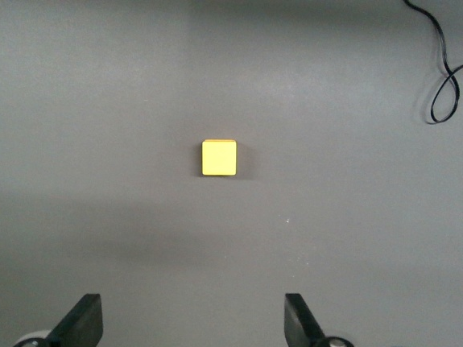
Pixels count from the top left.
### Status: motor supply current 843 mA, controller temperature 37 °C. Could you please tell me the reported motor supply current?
The motor supply current is 843 mA.

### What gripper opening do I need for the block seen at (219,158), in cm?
5.4cm

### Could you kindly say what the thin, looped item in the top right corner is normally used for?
It looks like a cable, which is normally used to carry power or data.

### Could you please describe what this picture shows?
A small yellow block sits on a plain grey surface, with a black cord in the top right corner and two dark gripper fingers at the bottom edge.

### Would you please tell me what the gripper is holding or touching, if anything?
The gripper isn't holding or touching anything.

